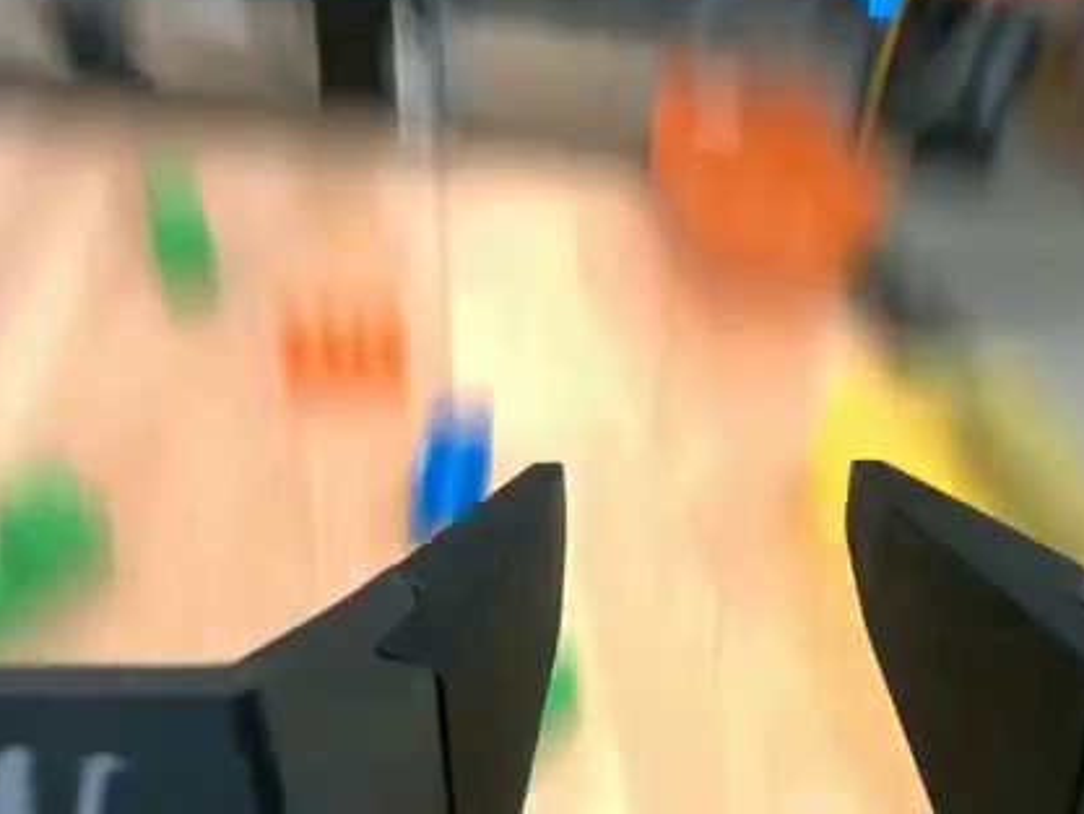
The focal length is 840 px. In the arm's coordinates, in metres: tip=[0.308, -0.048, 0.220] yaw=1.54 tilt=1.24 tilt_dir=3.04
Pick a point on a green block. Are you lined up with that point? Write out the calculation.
Green block: pixel (50, 511)
Going straight down, the gripper lands: below the picture
Offset right in the picture ~ -0.191 m
Offset up in the picture ~ 0.130 m
Picture right, in the arm's axes = (cos(yaw), sin(yaw)) = (cos(1.54), sin(1.54)) = (0.031, 1.000)
Picture up, in the arm's axes = (-sin(yaw), cos(yaw)) = (-1.000, 0.031)
Move = offset right * picture right + offset up * picture up = -0.191 * (0.031, 1.000) + 0.130 * (-1.000, 0.031) = (-0.136, -0.187) m
Goal = tip + move = (0.308, -0.048) + (-0.136, -0.187) = (0.172, -0.235) m
Distance to move = sqrt((-0.136)**2 + (-0.187)**2) = 0.231 m
Lined up (within 0.02 m)? 0.231 >= 0.02, so no
